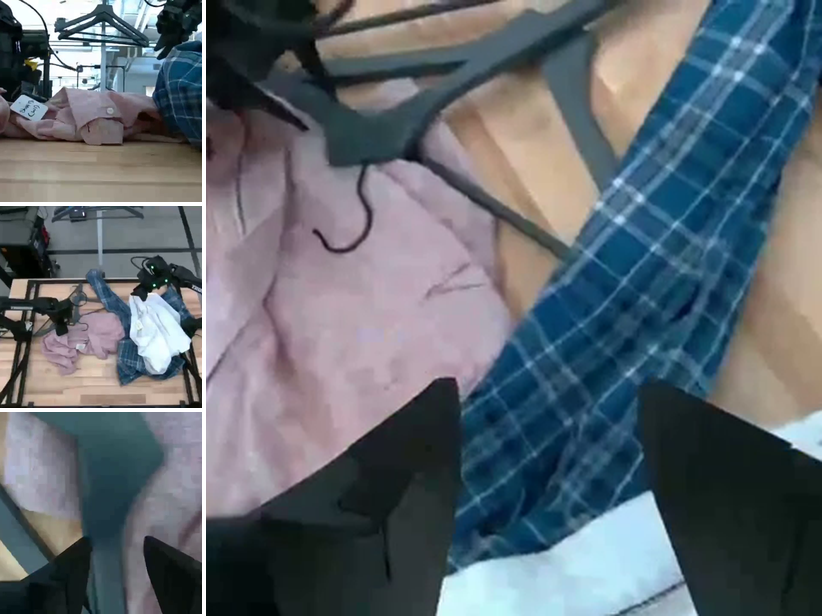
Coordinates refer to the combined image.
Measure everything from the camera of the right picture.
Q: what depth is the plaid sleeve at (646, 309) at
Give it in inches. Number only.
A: 12.0
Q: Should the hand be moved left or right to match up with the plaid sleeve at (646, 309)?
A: right
